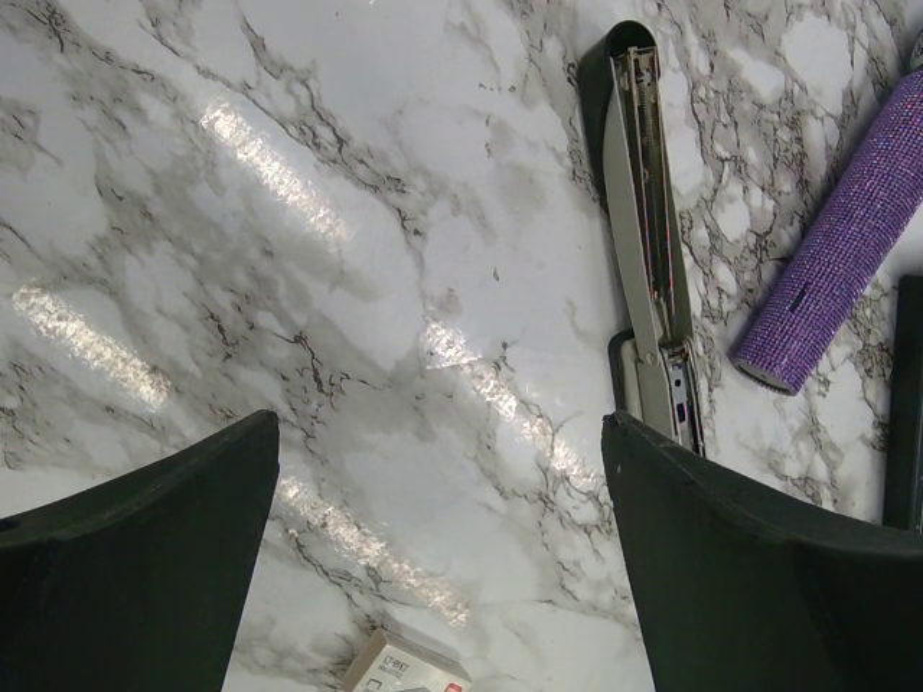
| the purple cylinder at x=876, y=198 forward separation from the gripper tips along the gripper's axis | 17 centimeters. |
| required lateral move for the purple cylinder at x=876, y=198 | Right. |
| left or right from the fingertips to the small box at x=392, y=663 | Left. |
| the small box at x=392, y=663 depth from viewpoint | 26 centimeters. |
